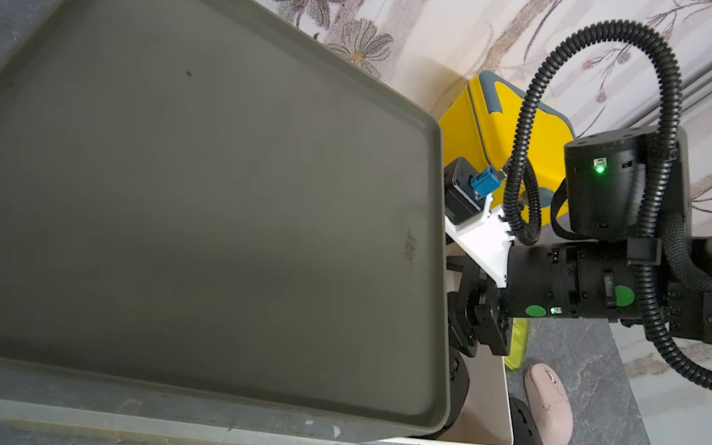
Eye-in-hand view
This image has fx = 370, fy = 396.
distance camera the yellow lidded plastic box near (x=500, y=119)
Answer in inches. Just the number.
18.6
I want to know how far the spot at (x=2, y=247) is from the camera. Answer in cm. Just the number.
12.5
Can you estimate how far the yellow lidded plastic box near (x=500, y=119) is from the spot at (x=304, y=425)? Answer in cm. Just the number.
43.4
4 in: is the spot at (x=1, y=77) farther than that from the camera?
yes
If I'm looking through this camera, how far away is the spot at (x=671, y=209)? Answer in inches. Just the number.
8.0
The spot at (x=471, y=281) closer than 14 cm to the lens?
no
